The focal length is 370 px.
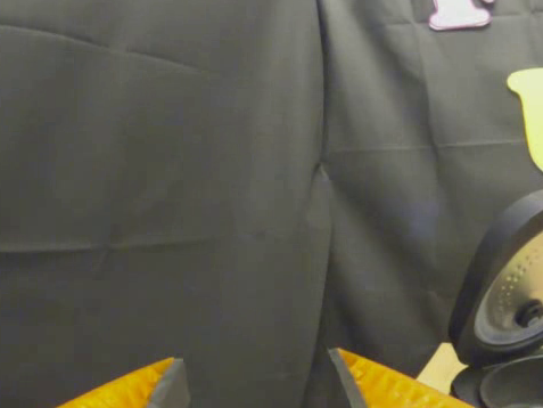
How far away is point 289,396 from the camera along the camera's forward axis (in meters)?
0.905

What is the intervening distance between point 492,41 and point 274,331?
1.060 m

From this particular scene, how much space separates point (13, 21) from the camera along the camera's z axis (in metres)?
0.426

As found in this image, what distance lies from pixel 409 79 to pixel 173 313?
898 mm

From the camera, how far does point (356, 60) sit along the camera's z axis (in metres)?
1.004

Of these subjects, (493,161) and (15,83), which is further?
(493,161)

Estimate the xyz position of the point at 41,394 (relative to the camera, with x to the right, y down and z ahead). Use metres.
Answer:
(-0.390, 0.393, 0.458)

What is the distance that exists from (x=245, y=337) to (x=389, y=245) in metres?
0.455

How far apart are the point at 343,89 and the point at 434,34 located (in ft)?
1.125

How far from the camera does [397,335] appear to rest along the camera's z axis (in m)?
0.905

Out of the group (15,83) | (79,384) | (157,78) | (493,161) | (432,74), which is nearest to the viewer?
(15,83)

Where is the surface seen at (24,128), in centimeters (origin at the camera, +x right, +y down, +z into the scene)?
(-39.5, -12.9, 47.2)

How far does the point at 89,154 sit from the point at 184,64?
1.054 feet

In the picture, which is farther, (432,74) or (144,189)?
(432,74)

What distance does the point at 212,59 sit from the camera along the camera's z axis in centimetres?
77.9

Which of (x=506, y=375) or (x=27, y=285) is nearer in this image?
(x=506, y=375)

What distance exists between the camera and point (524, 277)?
1.149ft

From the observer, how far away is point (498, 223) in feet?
1.157

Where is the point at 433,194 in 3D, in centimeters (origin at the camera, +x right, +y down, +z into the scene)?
(41.5, -2.1, 86.9)

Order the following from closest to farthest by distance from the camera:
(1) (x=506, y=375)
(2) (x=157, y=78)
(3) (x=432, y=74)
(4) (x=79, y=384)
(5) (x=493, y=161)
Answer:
(1) (x=506, y=375) < (4) (x=79, y=384) < (2) (x=157, y=78) < (5) (x=493, y=161) < (3) (x=432, y=74)

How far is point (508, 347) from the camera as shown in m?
0.378

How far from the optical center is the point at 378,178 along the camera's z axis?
94.9 cm

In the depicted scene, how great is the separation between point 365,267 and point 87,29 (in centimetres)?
92.5
